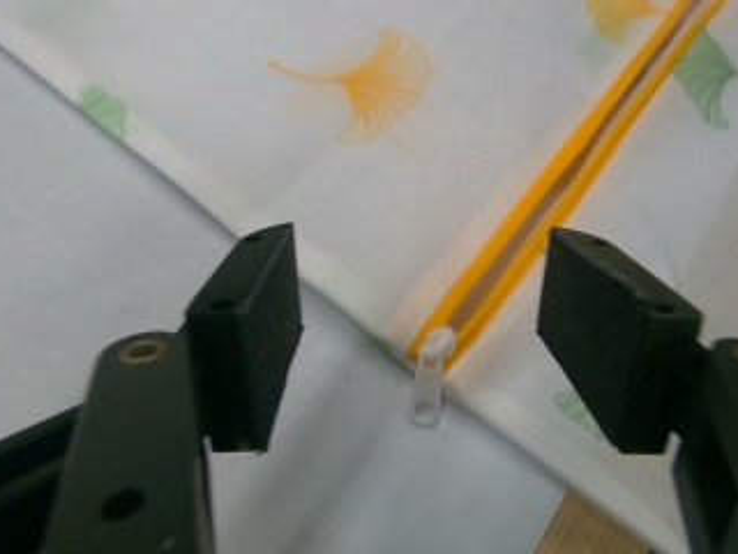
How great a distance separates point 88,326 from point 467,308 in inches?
4.29

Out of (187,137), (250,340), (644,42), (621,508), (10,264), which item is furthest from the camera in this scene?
(644,42)

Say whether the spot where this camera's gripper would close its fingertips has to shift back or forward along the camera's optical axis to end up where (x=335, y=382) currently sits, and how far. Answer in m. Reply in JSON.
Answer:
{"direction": "forward", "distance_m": 0.029}

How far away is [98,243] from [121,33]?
93 mm

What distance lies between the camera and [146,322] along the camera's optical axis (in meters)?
0.145

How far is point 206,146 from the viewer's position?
0.566ft

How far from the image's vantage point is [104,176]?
0.548ft

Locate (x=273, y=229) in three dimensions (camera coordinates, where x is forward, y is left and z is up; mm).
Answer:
(105, 20, 10)

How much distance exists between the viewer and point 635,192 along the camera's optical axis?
0.560 feet

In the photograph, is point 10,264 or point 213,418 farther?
point 10,264

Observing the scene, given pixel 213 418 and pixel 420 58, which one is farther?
pixel 420 58

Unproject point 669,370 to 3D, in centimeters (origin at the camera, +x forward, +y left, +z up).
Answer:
(7.7, -4.8, -1.5)

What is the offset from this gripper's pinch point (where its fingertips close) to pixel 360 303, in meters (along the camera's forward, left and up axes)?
(0.038, 0.016, -0.006)

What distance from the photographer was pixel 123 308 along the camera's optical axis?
0.147 meters

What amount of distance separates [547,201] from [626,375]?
99 millimetres

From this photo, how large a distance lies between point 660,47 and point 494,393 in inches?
6.56

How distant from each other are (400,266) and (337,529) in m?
0.075

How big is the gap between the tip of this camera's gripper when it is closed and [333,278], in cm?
4.8

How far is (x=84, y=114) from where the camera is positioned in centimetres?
17.8

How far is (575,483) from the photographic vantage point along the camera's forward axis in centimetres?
13.3

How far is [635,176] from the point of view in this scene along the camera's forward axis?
0.570 feet

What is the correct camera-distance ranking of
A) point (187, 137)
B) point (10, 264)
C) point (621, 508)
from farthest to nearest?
point (187, 137) → point (10, 264) → point (621, 508)

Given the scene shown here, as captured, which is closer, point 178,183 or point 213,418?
point 213,418

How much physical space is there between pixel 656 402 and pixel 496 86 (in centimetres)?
14.5

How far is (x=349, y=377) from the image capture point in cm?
14.1

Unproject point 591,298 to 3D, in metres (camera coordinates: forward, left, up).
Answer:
(0.090, -0.041, -0.004)

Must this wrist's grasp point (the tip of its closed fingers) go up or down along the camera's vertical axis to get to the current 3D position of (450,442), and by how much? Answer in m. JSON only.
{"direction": "down", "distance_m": 0.043}
